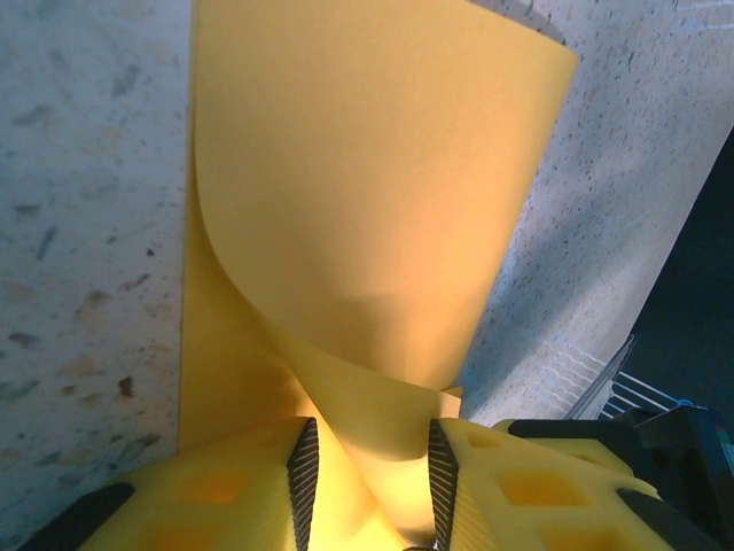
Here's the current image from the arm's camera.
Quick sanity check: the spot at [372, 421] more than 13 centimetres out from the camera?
No.

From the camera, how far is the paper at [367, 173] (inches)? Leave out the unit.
3

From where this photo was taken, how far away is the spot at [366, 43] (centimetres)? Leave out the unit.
6

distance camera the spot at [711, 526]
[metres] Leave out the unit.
0.12

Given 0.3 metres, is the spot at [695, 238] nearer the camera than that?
No.

